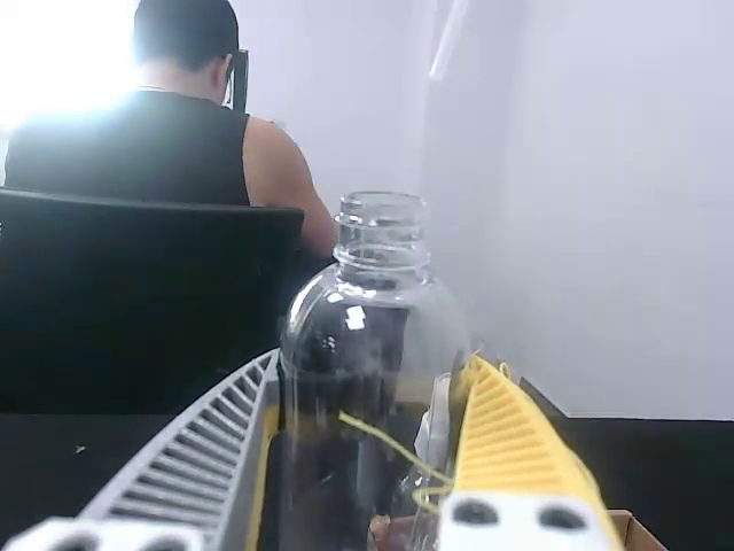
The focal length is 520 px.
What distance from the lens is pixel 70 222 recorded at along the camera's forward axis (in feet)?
1.95

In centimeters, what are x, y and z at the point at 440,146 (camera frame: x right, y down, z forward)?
(34.0, -48.0, 203.2)

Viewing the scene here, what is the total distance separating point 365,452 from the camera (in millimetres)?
111

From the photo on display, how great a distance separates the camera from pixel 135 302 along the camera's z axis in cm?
65.3

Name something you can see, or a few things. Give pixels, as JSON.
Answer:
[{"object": "clear plastic bottle", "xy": [368, 287]}]

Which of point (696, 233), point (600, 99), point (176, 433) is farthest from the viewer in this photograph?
point (600, 99)

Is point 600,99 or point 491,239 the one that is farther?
point 491,239

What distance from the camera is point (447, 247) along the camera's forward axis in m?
2.00

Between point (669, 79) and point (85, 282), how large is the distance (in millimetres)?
1126

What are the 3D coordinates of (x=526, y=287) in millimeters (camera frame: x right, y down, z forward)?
(502, 52, 1514)

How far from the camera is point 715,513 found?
0.43 m

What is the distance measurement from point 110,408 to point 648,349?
97.8 centimetres

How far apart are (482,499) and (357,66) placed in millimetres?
2113

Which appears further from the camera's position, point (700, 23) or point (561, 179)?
point (561, 179)

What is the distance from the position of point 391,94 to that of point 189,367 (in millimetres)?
1611

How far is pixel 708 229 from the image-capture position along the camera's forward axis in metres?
0.93

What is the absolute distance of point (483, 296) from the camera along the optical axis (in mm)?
1765

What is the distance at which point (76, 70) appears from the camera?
2095 millimetres
